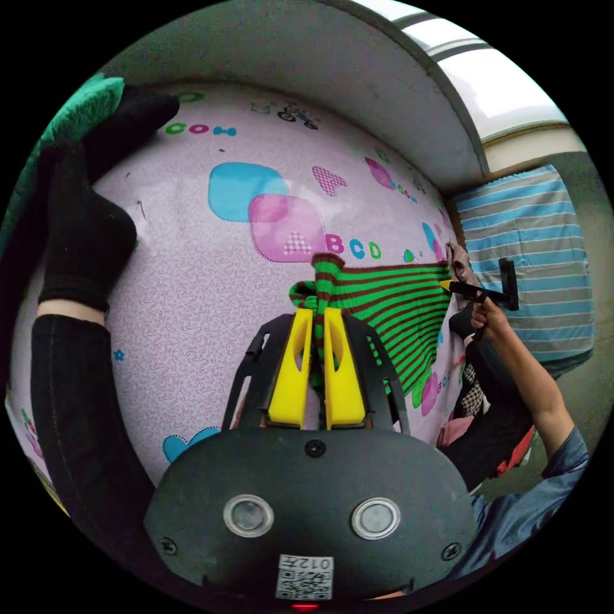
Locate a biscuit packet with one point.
I can't spot any biscuit packet.
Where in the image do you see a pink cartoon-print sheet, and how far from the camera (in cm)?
[211, 256], 18 centimetres
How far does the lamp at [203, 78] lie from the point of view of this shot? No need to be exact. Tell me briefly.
This photo doesn't show any lamp.
